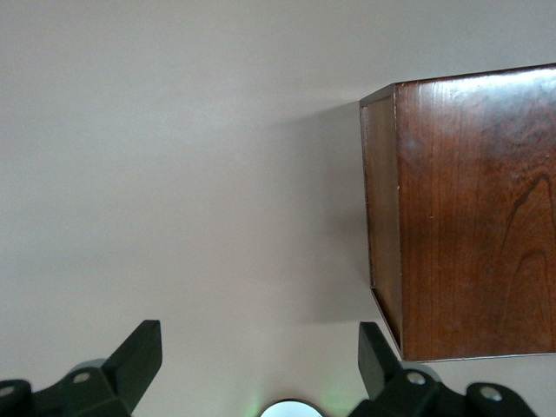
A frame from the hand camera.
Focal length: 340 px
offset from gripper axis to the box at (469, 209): Right: 9 in, up: 2 in.
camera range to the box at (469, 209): 15 in.
